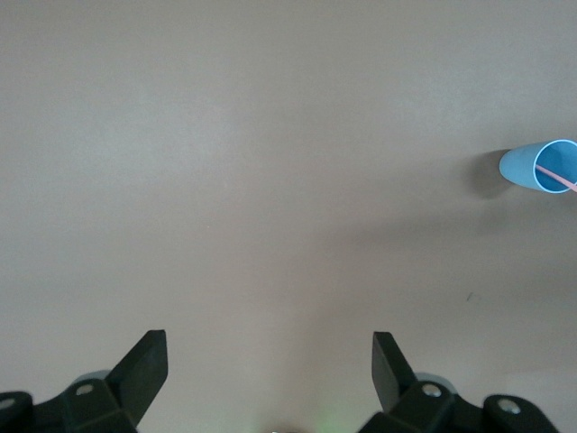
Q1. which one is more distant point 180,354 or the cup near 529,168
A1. point 180,354

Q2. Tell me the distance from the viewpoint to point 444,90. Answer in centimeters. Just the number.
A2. 57.6

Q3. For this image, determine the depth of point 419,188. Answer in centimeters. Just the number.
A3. 60.5

